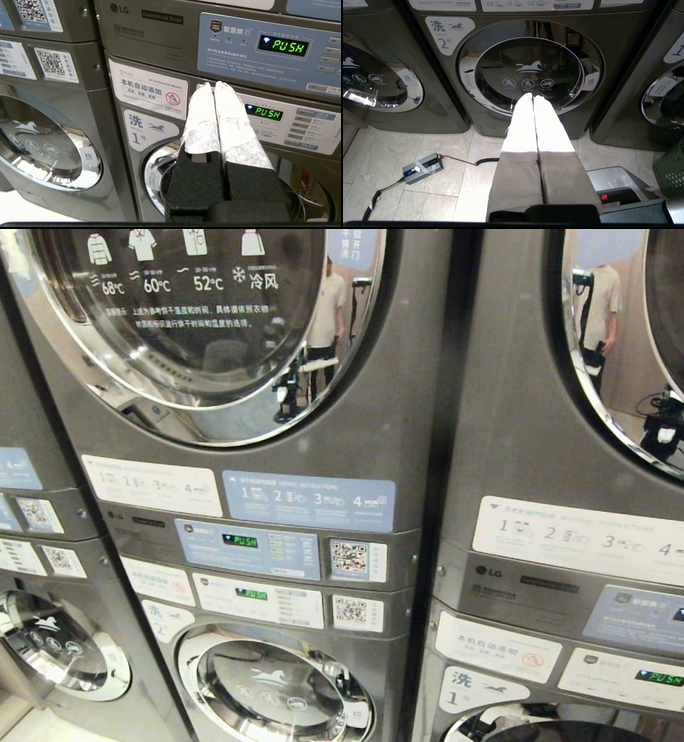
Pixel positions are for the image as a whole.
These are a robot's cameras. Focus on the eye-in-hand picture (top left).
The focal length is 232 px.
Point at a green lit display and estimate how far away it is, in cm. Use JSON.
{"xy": [288, 46], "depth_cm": 34.7}
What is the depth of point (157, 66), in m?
0.45
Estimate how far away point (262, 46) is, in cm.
35.6
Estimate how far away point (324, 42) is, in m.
0.33
